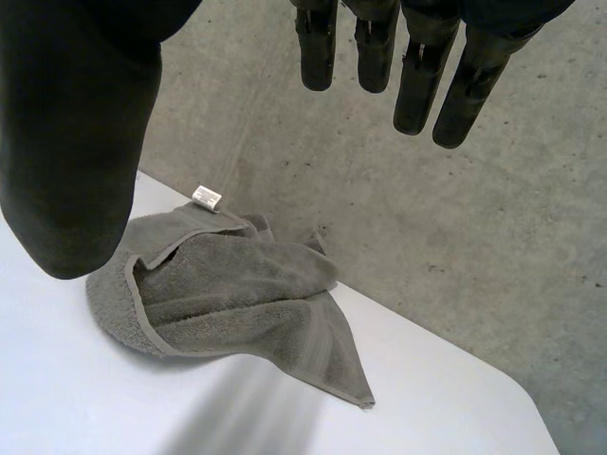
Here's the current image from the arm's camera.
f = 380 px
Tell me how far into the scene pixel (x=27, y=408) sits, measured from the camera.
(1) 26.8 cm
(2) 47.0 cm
(1) 26.8 cm
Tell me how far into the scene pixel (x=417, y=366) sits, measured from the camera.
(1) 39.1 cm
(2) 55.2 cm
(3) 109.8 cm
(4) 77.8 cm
(2) 55.2 cm
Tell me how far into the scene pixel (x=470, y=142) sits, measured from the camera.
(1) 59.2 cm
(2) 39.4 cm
(1) 59.2 cm
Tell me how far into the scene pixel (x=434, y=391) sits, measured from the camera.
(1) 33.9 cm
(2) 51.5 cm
(2) 51.5 cm
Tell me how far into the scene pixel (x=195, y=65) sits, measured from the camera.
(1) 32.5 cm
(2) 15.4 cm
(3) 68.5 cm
(3) 68.5 cm
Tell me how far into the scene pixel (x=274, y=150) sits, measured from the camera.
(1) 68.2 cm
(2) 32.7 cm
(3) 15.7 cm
(1) 68.2 cm
